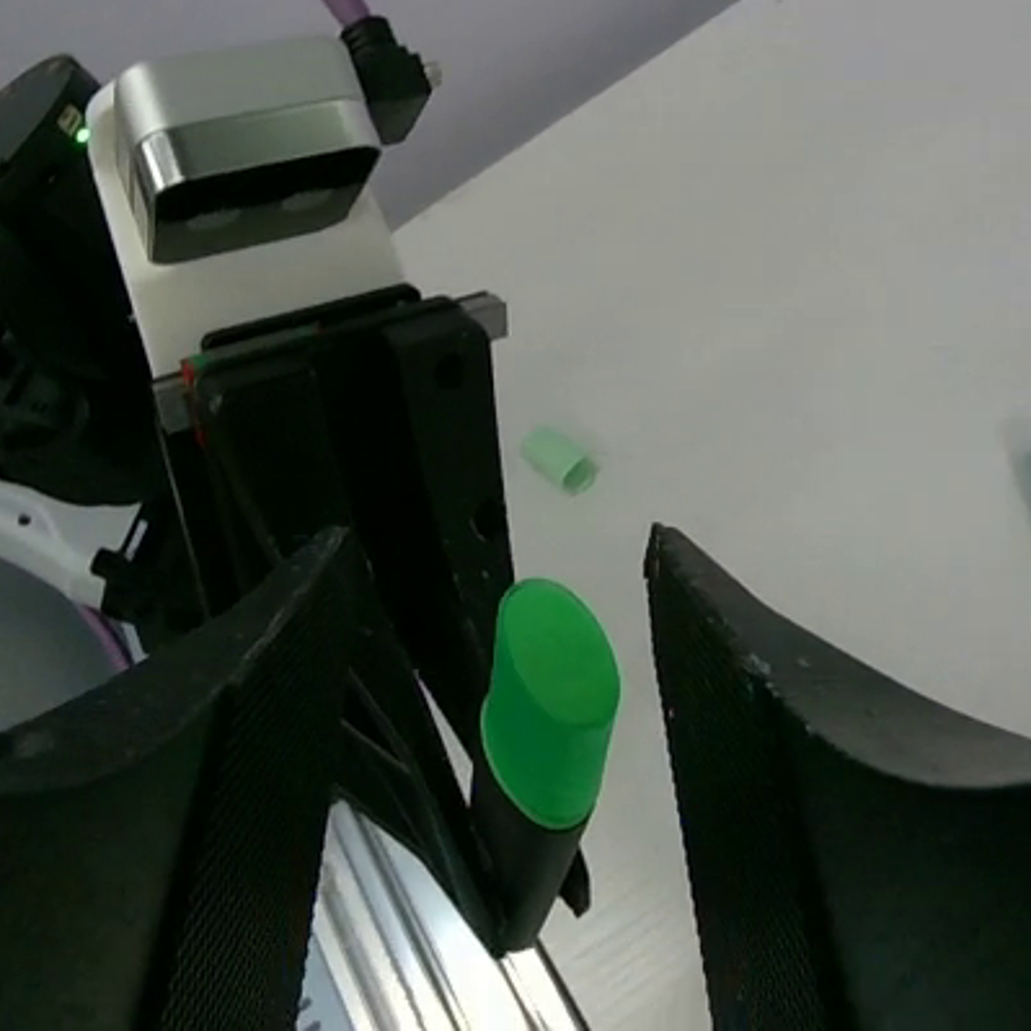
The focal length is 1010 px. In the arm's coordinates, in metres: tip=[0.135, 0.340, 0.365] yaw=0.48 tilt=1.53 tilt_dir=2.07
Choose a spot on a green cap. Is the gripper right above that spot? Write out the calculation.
Green cap: at (551, 701)
Spot straight below the gripper: (509, 575)
Offset right in the image ≈ 0.004 m
Offset up in the image ≈ -0.018 m
Image right, in the arm's axes = (cos(yaw), sin(yaw)) = (cos(0.48), sin(0.48)) = (0.887, 0.462)
Image up, in the arm's axes = (-sin(yaw), cos(yaw)) = (-0.462, 0.887)
Move = offset right × image right + offset up × image up = 0.004 × (0.887, 0.462) + (-0.018) × (-0.462, 0.887) = (0.012, -0.014) m
Goal = tip + move = (0.135, 0.340) + (0.012, -0.014) = (0.147, 0.326) m
Length of the move = √(0.012² + (-0.014)²) = 0.018 m
Lined up (within 0.02 m)? 0.018 < 0.02, so yes
